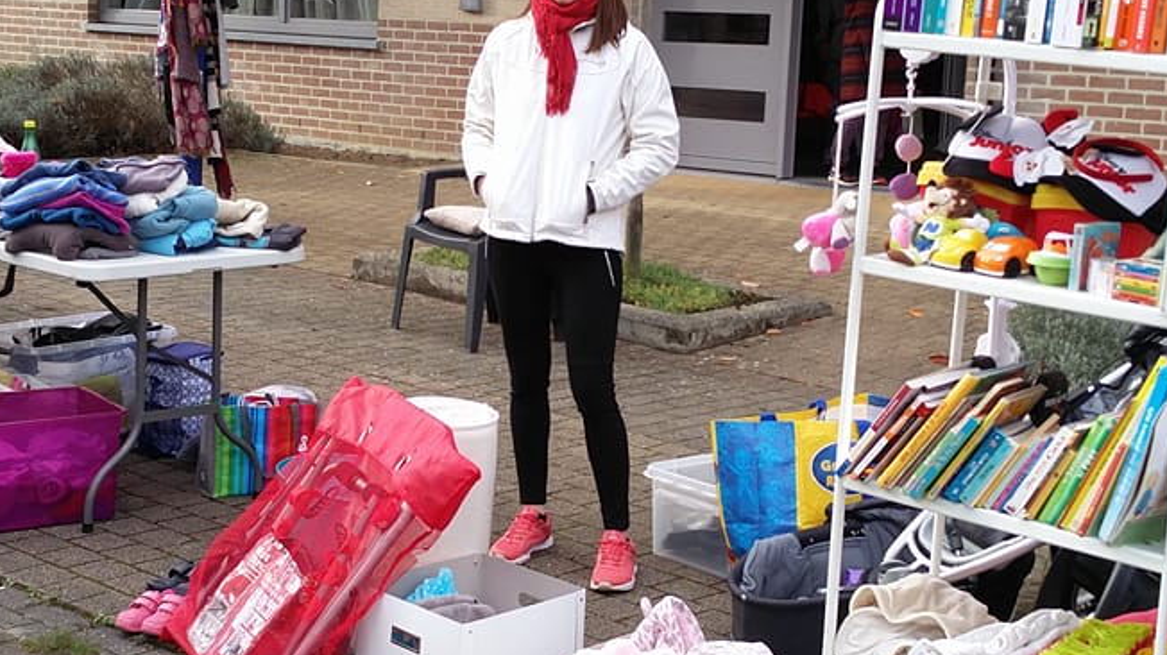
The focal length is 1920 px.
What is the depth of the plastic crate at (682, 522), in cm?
589.5
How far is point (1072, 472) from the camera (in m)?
3.50
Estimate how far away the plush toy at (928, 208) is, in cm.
373.8
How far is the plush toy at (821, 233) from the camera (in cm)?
409.4
